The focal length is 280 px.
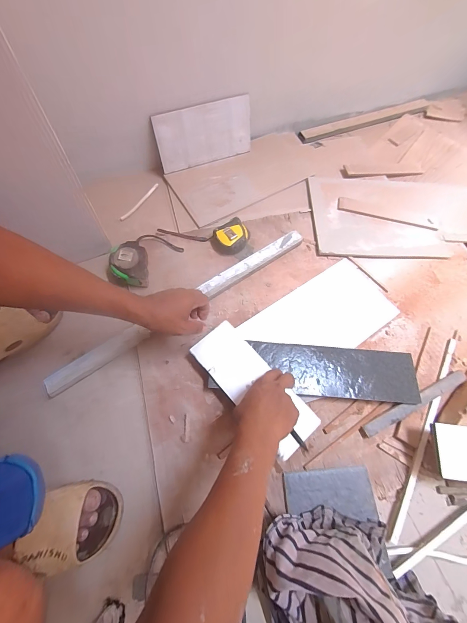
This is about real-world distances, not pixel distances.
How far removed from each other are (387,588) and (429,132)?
113.4cm

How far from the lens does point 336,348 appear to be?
55.5 cm

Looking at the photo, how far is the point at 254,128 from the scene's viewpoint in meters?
0.77

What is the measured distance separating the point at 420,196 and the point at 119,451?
91.7 cm

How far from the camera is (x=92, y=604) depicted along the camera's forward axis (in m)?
0.42

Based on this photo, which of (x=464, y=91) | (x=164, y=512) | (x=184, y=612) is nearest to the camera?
(x=184, y=612)

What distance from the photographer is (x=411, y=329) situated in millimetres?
603

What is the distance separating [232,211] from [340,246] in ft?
0.90

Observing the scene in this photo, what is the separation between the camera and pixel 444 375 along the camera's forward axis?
0.56 meters

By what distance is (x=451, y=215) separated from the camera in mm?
714

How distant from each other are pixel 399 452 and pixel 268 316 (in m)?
0.34

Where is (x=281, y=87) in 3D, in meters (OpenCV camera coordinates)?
(0.121, -0.568, 0.698)

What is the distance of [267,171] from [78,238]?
1.649 feet

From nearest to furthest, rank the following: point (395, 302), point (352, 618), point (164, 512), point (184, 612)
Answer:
point (184, 612), point (352, 618), point (164, 512), point (395, 302)

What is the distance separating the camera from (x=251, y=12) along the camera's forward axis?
20.19 inches

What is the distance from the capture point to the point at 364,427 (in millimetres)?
522

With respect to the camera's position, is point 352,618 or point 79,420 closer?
point 352,618

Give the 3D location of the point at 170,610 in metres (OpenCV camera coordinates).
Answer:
(-0.052, 0.244, 0.231)

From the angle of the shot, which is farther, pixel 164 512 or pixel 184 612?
pixel 164 512

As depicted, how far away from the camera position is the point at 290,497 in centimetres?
47.6

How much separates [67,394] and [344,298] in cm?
59.3

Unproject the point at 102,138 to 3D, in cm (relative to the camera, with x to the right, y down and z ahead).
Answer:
(-33.2, -43.9, 69.2)
